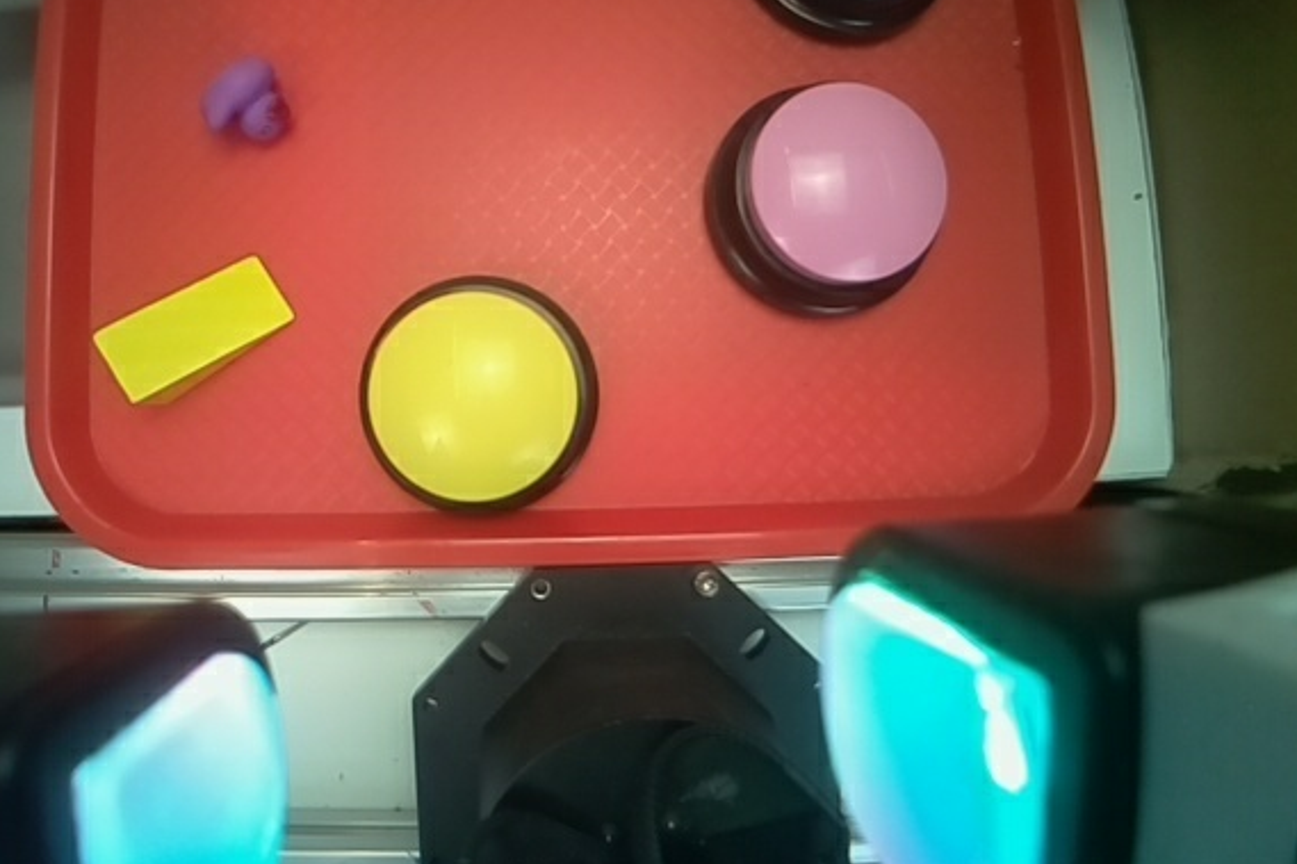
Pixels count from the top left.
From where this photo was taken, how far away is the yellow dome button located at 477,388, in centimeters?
25.1 cm
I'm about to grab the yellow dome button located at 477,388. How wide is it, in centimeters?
8.0 cm
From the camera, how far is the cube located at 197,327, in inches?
10.7 in
